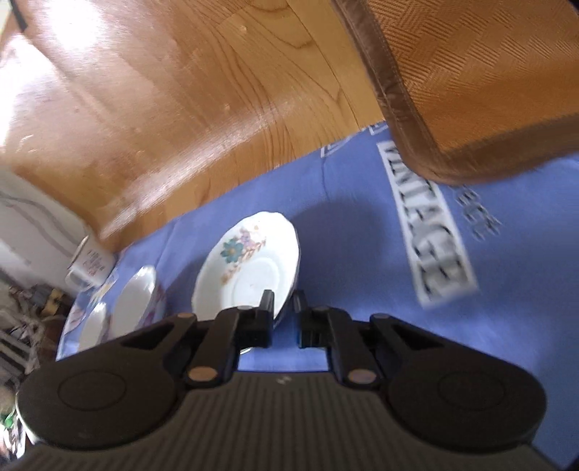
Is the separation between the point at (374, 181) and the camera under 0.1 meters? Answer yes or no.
No.
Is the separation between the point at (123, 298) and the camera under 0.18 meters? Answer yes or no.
No.
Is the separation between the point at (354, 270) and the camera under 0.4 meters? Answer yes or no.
Yes.
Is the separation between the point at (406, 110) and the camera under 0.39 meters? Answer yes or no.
Yes.
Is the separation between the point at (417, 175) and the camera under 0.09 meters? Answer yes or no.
No.
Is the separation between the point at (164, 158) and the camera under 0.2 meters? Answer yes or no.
No.
